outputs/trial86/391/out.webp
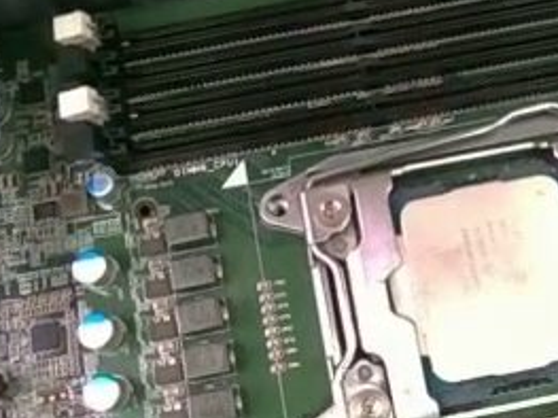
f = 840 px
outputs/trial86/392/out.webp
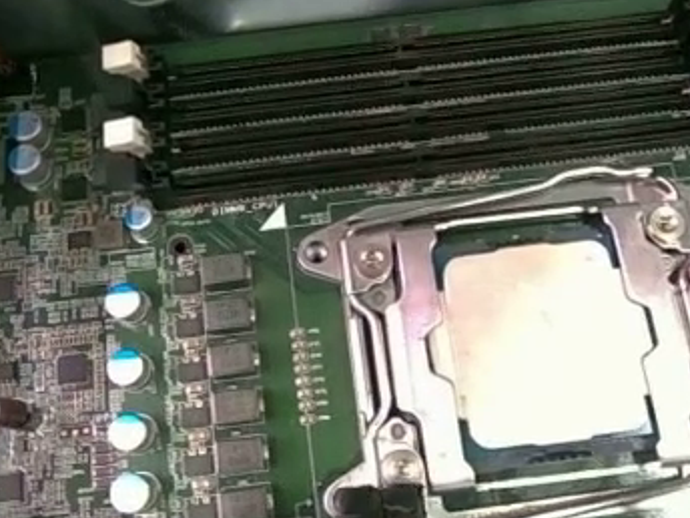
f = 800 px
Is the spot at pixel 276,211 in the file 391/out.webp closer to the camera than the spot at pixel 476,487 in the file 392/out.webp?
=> No.
